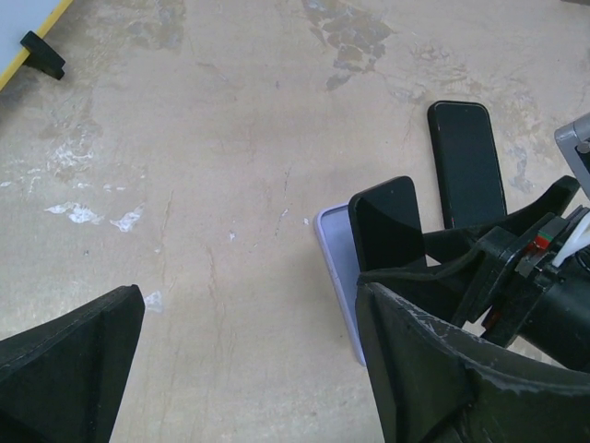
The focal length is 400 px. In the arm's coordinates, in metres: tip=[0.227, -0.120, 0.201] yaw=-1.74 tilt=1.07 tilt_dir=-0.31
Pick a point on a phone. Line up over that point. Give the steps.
Phone: at (459, 120)
Going straight down, the gripper lands at: (201, 304)
Offset right in the image ≈ 0.266 m
Offset up in the image ≈ 0.197 m
Image right, in the arm's axes = (cos(yaw), sin(yaw)) = (cos(-1.74), sin(-1.74)) = (-0.168, -0.986)
Image up, in the arm's axes = (-sin(yaw), cos(yaw)) = (0.986, -0.168)
Move = offset right * image right + offset up * image up = 0.266 * (-0.168, -0.986) + 0.197 * (0.986, -0.168) = (0.150, -0.295) m
Target = tip + move = (0.227, -0.120) + (0.150, -0.295) = (0.377, -0.415) m
Distance to move = sqrt(0.150^2 + (-0.295)^2) = 0.331 m
Lined up before the move (within 0.02 m)? 0.331 >= 0.02, so no
